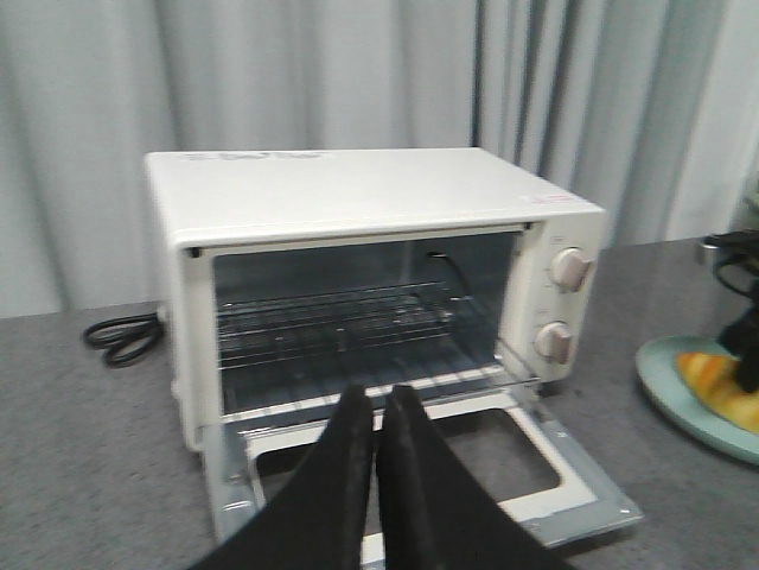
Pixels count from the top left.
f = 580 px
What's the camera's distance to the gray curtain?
Roughly 0.879 m

